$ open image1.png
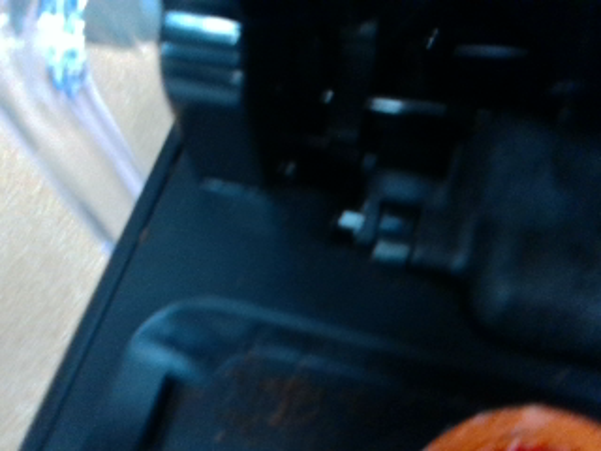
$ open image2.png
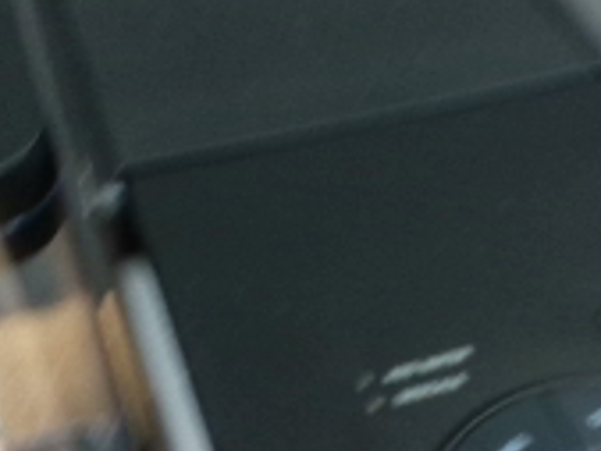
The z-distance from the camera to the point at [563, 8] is 10.0 inches.
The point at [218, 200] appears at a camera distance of 8.3 inches.
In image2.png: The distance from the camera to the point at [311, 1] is 10.1 inches.
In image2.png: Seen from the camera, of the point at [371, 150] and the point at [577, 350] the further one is the point at [371, 150].
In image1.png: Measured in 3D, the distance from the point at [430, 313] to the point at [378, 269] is 0.4 inches.
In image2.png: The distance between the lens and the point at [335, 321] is 7.4 inches.
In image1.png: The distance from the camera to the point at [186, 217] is 3.2 inches.
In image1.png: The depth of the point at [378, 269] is 3.1 inches.
